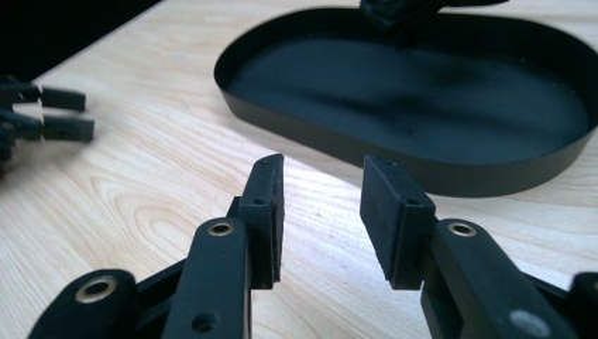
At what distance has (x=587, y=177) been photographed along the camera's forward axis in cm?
16.6

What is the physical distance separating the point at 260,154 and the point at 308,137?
4.3 centimetres

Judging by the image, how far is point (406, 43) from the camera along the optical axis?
0.283 m

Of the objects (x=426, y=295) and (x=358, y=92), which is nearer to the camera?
(x=426, y=295)

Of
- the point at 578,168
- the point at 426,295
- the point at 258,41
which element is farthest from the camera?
the point at 258,41

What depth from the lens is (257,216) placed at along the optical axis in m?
0.075

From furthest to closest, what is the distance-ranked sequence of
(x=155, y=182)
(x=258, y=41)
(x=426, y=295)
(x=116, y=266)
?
(x=258, y=41) → (x=155, y=182) → (x=116, y=266) → (x=426, y=295)

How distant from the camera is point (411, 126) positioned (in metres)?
0.217

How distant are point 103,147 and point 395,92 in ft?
0.911

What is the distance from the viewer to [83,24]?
2.388ft

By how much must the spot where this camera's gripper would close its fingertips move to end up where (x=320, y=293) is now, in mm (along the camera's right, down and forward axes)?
(3, 56, 47)

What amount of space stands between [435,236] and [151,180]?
234 mm

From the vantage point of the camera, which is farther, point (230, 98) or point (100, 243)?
point (230, 98)

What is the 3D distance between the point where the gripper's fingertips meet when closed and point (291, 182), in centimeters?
10.1

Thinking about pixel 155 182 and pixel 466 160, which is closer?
pixel 466 160

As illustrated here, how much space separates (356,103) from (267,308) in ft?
0.545

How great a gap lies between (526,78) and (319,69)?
0.544 feet

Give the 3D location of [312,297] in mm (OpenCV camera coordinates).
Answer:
(8, 66, 159)

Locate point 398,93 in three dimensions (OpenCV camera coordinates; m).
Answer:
(0.080, -0.061, 0.243)

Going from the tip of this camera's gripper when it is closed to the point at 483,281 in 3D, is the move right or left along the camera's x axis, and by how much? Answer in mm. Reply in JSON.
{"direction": "right", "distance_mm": 24}

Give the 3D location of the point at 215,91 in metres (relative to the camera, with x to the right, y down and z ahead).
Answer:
(-0.086, -0.082, 0.317)

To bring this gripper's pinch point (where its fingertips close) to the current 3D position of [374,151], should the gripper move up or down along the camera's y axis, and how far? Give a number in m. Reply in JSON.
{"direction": "up", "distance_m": 0.019}

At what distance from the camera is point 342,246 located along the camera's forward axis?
17.4 cm

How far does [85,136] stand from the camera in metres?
0.302

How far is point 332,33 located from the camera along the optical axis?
1.072 ft

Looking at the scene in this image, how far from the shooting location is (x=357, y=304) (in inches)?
5.98

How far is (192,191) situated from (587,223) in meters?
0.237
